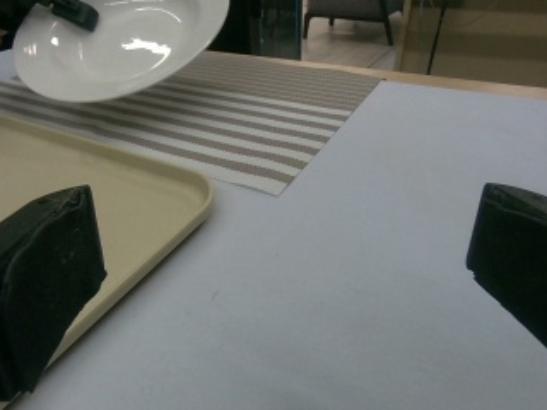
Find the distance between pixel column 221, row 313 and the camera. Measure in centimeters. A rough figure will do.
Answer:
~18cm.
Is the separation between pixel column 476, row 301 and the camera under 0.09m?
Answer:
No.
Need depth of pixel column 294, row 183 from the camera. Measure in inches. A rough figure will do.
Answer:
~10in.
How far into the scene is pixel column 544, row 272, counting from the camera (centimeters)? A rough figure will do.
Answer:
~7cm.
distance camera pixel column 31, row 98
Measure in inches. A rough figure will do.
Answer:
~16in.
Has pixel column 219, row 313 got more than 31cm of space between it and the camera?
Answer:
No.
